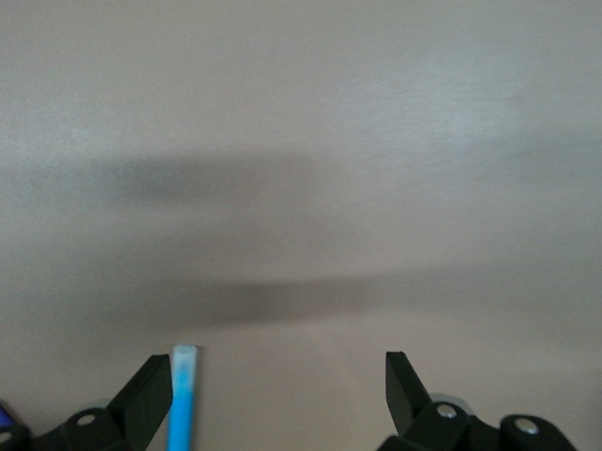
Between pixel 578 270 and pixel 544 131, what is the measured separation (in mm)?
100

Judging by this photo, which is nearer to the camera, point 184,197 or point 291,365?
point 184,197

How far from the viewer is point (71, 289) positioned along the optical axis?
0.26 m

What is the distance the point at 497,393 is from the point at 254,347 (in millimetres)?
184

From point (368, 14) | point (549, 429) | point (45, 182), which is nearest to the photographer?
point (549, 429)

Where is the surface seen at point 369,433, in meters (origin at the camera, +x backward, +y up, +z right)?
(-0.278, -0.159, 0.051)

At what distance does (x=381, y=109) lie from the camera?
229mm

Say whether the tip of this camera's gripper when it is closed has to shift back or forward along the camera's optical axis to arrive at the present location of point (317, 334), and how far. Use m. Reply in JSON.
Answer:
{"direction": "forward", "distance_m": 0.097}

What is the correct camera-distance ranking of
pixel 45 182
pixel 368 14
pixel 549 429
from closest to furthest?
1. pixel 549 429
2. pixel 368 14
3. pixel 45 182

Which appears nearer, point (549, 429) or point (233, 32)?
point (549, 429)

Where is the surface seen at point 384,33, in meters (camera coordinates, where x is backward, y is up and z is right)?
(-0.220, 0.118, 0.049)

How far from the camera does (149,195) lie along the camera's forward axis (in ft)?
0.79

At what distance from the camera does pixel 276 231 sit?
24.6cm

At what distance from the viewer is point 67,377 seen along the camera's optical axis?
0.883 feet

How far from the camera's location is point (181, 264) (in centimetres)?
25.1

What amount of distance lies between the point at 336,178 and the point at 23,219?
0.21 meters

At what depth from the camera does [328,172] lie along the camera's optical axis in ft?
0.78

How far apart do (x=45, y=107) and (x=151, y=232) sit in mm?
102

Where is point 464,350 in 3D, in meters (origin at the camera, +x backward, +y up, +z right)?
(-0.263, -0.090, 0.117)

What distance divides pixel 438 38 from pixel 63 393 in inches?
14.20

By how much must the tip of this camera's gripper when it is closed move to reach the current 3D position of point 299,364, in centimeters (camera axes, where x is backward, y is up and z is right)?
(-10.2, -4.1, 0.8)

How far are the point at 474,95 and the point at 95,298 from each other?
0.29 meters

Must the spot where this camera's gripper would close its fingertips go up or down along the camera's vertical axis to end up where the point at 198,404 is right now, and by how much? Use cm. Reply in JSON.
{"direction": "down", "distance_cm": 7.5}

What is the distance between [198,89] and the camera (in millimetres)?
227

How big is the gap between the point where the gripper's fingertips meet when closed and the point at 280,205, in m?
0.11

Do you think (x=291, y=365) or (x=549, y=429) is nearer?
(x=549, y=429)

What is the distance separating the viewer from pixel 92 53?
22.3cm
